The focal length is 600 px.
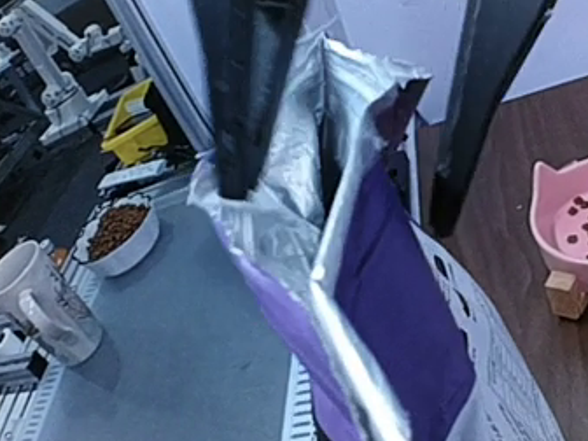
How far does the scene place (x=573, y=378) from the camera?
39.1 centimetres

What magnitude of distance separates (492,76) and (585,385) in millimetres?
352

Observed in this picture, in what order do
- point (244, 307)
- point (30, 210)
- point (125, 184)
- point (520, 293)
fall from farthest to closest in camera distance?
1. point (30, 210)
2. point (125, 184)
3. point (244, 307)
4. point (520, 293)

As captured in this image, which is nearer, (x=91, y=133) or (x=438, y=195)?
(x=438, y=195)

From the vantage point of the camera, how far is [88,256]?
2.662 ft

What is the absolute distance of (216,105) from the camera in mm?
130

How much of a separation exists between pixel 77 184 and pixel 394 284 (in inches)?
142.83

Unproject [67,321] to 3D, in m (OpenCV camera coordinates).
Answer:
(-0.268, 0.119, 0.662)

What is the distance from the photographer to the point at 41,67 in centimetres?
133.1

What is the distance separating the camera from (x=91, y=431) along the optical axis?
0.59 m

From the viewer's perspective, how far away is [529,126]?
637 mm

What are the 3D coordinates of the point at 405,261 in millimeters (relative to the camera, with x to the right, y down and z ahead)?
(20, 7, 106)

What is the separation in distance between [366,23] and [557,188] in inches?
14.77

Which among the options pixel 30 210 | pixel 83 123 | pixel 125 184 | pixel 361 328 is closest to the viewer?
pixel 361 328

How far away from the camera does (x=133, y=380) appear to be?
62.5 centimetres

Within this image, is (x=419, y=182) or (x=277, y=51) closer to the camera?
(x=277, y=51)

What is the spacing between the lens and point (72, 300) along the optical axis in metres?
0.68

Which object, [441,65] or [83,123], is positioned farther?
[83,123]

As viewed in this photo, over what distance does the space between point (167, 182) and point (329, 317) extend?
2.974 feet

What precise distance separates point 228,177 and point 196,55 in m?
0.69

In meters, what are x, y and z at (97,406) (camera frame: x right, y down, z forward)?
(-0.223, 0.207, 0.621)

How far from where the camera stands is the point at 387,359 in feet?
0.30

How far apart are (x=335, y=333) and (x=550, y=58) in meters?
0.73
